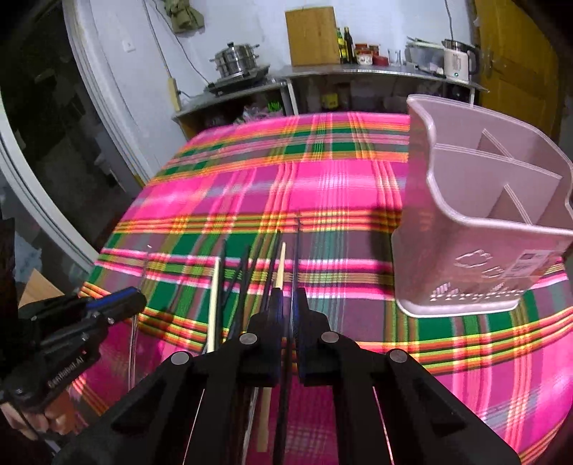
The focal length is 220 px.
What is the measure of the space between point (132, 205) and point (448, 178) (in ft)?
1.662

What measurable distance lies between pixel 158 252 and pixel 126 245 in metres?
0.096

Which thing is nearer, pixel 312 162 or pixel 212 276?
pixel 212 276

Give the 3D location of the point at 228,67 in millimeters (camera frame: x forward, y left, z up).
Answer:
(958, 331, 1014)

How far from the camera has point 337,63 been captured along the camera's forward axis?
1.006m

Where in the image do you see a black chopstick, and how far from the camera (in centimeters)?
[297,250], 22.3 centimeters

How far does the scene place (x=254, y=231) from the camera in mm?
253

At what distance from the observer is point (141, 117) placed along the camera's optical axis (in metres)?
0.892

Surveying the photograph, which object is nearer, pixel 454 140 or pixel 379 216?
pixel 454 140

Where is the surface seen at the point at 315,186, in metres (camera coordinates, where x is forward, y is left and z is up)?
(0.278, -0.039, 0.071)

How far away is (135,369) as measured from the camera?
0.168 meters

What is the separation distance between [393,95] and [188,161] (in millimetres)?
1349

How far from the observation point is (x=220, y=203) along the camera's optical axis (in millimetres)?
300

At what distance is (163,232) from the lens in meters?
0.294

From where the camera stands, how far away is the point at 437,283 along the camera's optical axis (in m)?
0.119

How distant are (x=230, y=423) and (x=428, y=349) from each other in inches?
6.29

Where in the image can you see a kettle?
[458, 64]

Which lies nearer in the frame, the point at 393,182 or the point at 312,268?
the point at 312,268

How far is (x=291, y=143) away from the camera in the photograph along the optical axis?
374 mm

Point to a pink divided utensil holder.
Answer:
(480,221)
